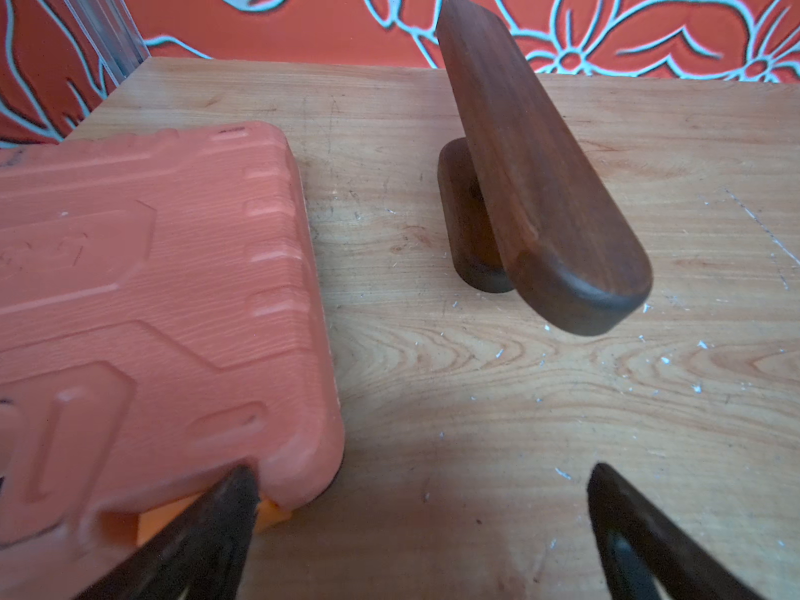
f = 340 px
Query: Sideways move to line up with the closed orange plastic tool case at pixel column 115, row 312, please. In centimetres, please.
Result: 10.7 centimetres to the left
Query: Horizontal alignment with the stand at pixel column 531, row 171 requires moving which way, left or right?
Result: right
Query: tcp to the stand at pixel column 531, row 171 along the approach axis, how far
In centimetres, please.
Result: approx. 6.7 centimetres
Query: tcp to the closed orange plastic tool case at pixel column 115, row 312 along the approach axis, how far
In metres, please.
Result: approx. 0.040 metres
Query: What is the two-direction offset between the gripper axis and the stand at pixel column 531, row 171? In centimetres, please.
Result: 4.2 centimetres to the right, 6.9 centimetres up
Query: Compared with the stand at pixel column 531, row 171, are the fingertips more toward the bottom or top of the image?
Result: bottom
